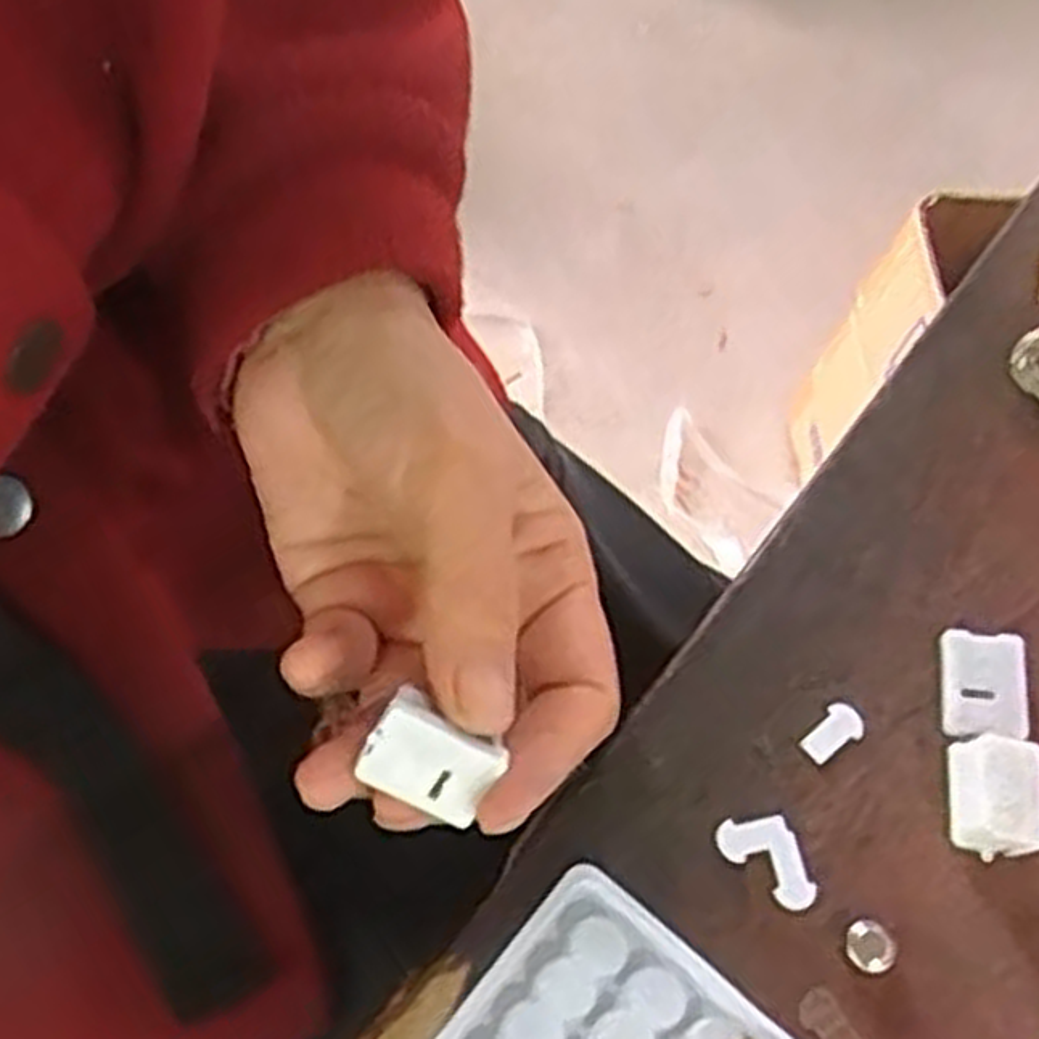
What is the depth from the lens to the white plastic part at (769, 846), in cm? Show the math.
Edges: (720, 823), (814, 903)
Real size across the view ≈ 2.9 cm
Apparent size = √((814 − 720)² + (903 − 823)²) = 123 px
Focal length ≈ 1210 px
Depth = focal length × real size / apparent size = 1210 × 2.9 / 123 = 28.5 cm
